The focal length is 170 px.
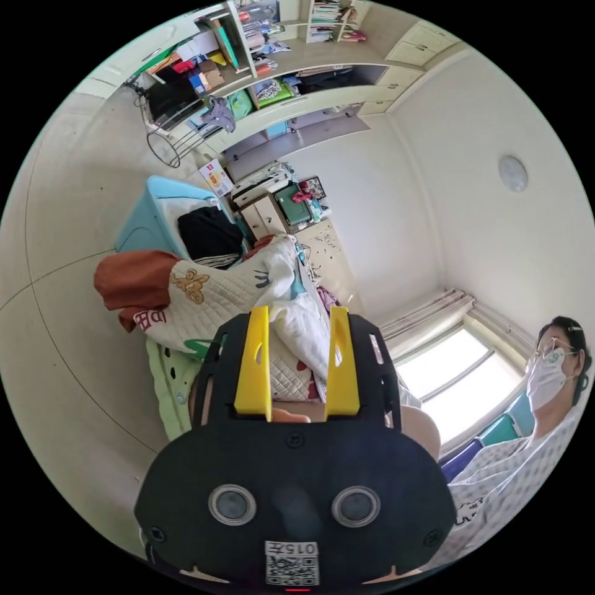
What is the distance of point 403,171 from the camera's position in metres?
2.02

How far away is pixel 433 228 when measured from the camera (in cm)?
239.1

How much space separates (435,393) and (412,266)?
209.1 centimetres

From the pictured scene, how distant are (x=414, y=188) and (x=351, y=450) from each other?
3.43 metres

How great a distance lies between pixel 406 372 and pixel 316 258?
7.068 feet

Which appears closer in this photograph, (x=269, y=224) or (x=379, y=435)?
(x=379, y=435)

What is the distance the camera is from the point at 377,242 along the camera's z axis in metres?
2.51

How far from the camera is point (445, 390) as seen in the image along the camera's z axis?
1.57 m

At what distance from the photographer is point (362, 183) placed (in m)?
2.15

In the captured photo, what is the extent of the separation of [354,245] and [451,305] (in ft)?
6.28

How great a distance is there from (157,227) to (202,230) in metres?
0.18

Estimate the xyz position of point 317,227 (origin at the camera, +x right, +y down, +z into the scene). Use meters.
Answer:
(0.249, -1.073, 2.332)

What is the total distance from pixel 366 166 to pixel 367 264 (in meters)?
1.58

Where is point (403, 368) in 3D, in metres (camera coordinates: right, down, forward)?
(1.565, 0.989, 2.246)

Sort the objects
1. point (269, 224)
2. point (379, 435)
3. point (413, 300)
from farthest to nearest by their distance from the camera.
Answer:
point (413, 300) > point (269, 224) > point (379, 435)

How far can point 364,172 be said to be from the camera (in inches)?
81.80

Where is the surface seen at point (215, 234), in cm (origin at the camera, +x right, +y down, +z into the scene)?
(-29.8, -24.1, 54.7)

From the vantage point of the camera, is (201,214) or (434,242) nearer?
(201,214)

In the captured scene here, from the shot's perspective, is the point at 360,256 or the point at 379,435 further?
the point at 360,256

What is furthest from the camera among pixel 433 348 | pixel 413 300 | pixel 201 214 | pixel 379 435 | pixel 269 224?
pixel 413 300

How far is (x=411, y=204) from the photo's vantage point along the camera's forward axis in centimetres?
225.1

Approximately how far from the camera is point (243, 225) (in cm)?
182.6

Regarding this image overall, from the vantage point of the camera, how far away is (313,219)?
2.07m
